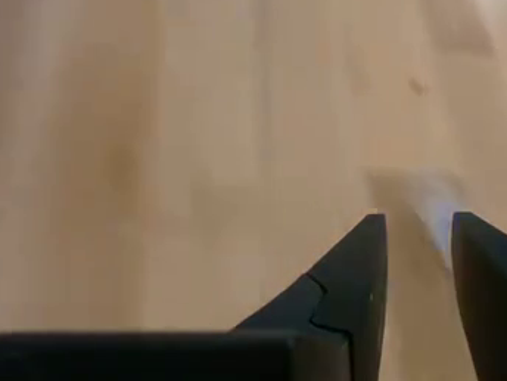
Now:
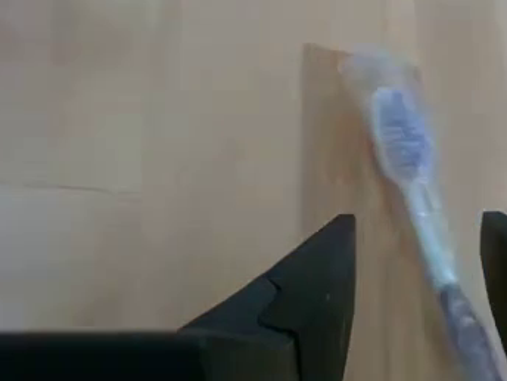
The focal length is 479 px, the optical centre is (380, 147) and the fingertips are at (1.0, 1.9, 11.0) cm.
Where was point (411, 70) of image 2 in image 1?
[453, 174]
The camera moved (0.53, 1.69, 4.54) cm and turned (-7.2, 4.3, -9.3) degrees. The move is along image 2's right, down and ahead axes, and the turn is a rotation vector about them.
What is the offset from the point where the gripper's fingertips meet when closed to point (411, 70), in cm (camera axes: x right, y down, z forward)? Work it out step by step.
Match in image 1: (453, 174)
Lens distortion: small
Corrected for the turn = (453, 174) rotated by (7.2, -4.3, 9.3) degrees = (416, 122)
Parallax in y = 122 - 70 = 52 px
Pixels from centre = 122 - 147 = -25 px
Depth = (focal length · move down - pixels from centre · move ahead) / parallax = (479 · 1.69 - (-25) · 4.54) / 52 = (809.51 - (-113.5)) / 52 = 923.01 / 52 = 17.8 cm
Right of the camera = (x - centre x) · depth / focal length = (411 - 380) · 17.8 / 479 = 1.2 cm
Down from the camera = (y - centre y) · depth / focal length = (70 - 147) · 17.8 / 479 = -2.9 cm
From the fingertips = (right, down, depth) - fingertips = (1.2, -2.9, 17.8) - (1.0, 1.9, 11.0) = (0.2, -4.8, 6.8) cm
Between the fingers? no
